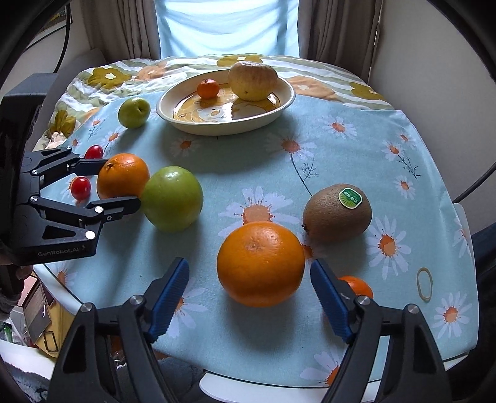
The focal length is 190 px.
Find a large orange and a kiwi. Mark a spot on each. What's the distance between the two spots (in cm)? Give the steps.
Large orange: pixel (260, 259), depth ≈ 10.1 cm
Kiwi: pixel (328, 221), depth ≈ 13.3 cm
Gap across the image ≈ 5.6 cm
Depth gap = 13.3 - 10.1 = 3.2 cm
Total distance = sqrt(gap across the image^2 + depth gap^2) = sqrt(5.6^2 + 3.2^2) = 6.4 cm
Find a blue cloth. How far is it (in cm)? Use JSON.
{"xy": [262, 174], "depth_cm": 19.4}
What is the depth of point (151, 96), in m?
0.312
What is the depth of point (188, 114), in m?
0.246
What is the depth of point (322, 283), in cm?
9.0
